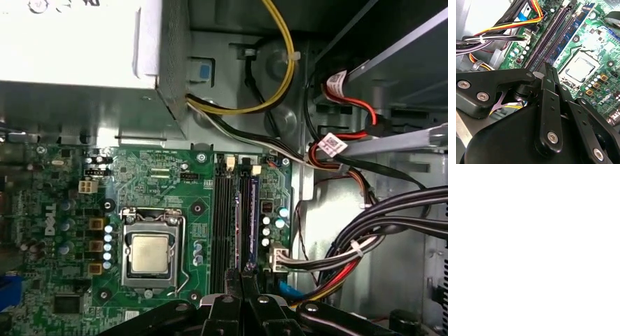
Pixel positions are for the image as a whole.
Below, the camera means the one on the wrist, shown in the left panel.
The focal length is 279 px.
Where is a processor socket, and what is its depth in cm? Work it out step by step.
Location: (151, 253)
Endpoints: (148, 273), (150, 234)
Span in pixels = √((150 − 148)² + (273 − 234)²) = 39 px
Real span ≈ 3.2 cm
Distance = focal length × real span / span in pixels = 279 × 3.2 / 39 = 22.9 cm
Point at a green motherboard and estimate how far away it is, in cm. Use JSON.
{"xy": [161, 175], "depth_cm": 23.4}
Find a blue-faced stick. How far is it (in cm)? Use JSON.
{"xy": [252, 204], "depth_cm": 22.1}
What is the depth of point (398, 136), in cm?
12.6
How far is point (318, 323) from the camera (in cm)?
9.2
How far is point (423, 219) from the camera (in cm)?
16.5
